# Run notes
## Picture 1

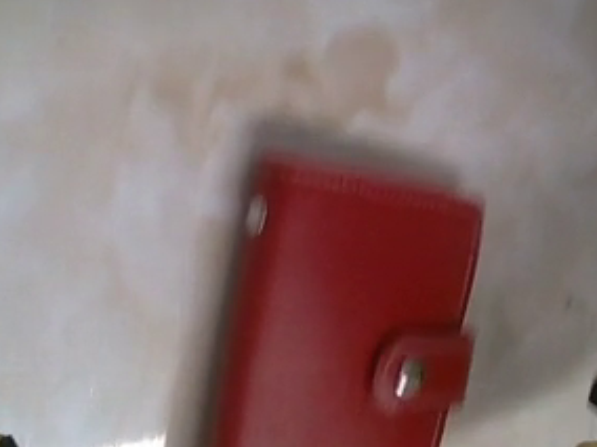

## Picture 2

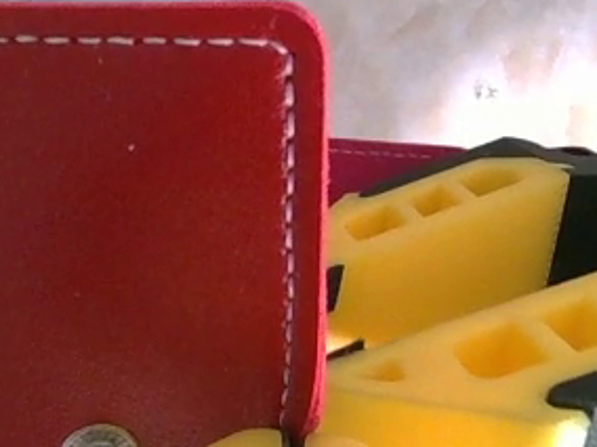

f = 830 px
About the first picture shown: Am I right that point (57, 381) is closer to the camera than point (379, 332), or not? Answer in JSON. {"estimate": true}
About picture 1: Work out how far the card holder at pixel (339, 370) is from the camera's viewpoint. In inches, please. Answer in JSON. {"estimate_in": 8.6}
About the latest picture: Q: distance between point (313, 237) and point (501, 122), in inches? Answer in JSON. {"estimate_in": 7.7}
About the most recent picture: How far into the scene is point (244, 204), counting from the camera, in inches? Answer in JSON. {"estimate_in": 3.3}
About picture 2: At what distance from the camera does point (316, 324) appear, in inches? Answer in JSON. {"estimate_in": 3.5}
